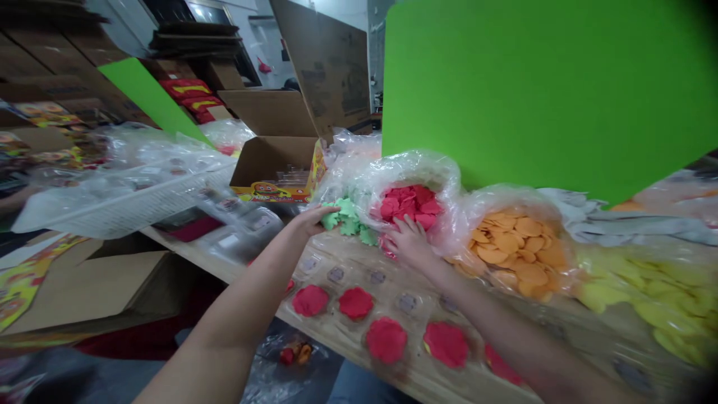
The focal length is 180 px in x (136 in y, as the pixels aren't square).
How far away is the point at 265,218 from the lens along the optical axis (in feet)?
1.643

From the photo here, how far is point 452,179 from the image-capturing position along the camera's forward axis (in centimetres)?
42.6

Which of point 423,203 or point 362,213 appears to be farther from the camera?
point 423,203

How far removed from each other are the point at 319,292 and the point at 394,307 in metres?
0.164

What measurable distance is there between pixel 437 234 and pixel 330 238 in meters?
0.284

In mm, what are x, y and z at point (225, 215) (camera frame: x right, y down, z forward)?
(-382, 54, 491)

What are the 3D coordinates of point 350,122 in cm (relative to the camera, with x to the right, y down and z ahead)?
(-7.7, -64.2, 109.7)

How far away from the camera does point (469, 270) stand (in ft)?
1.385

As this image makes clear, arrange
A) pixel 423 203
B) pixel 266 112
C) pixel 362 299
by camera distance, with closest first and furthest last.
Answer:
pixel 362 299
pixel 266 112
pixel 423 203

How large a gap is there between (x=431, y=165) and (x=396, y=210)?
18.2 centimetres

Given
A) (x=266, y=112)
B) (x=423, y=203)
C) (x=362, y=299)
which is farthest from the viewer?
(x=423, y=203)

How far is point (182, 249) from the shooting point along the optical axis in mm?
539

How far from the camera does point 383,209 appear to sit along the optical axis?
1.679 feet

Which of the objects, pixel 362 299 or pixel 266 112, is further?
pixel 266 112

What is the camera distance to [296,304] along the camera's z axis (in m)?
0.362

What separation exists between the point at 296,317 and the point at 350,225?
29.7 centimetres

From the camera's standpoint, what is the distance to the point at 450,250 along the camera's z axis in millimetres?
428

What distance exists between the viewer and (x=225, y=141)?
46.37 inches

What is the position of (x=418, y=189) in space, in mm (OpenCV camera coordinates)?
(177, -46, 560)

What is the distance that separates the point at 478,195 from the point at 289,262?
1.417ft

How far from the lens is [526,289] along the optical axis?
1.200 ft

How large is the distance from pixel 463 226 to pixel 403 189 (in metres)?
0.216
